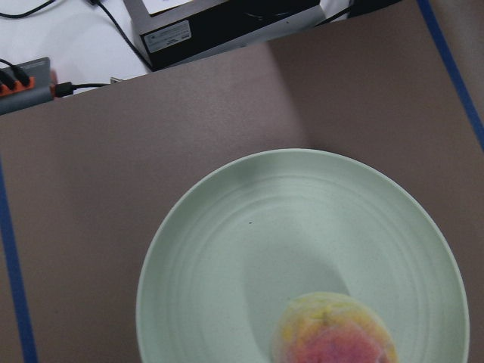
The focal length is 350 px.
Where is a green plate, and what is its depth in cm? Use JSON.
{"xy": [249, 249], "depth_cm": 27.3}
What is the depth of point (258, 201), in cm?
27.8
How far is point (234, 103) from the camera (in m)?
0.307
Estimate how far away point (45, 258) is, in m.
0.274
